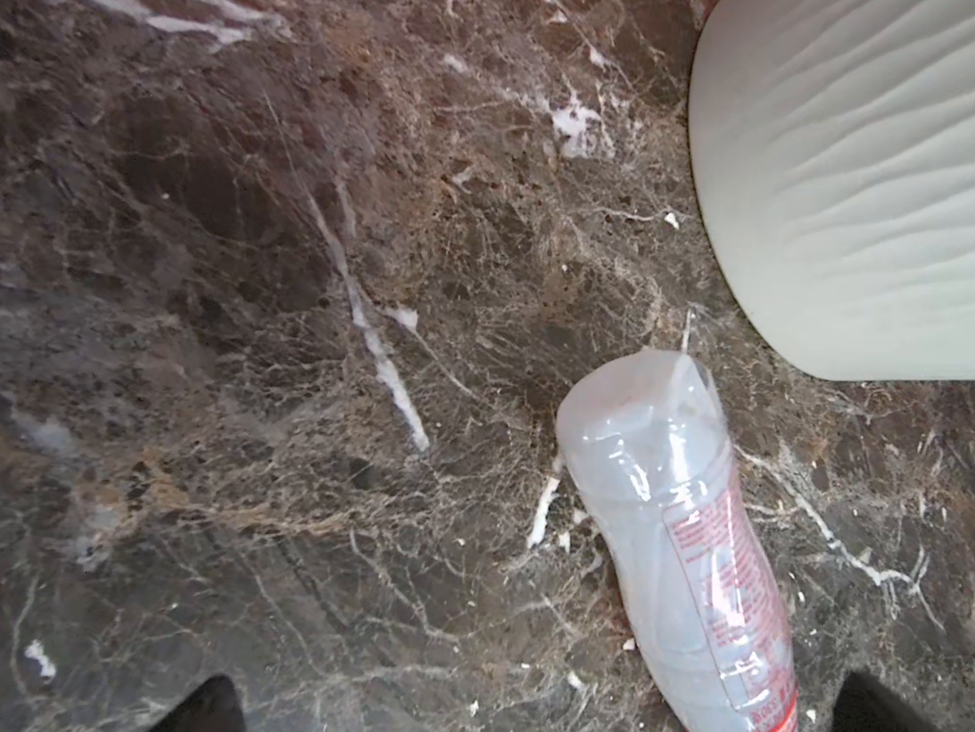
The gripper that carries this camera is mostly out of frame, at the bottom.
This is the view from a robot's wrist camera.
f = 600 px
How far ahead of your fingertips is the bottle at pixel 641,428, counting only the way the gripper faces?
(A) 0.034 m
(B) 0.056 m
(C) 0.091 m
C
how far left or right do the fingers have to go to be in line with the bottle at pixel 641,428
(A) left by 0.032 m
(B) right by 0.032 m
B
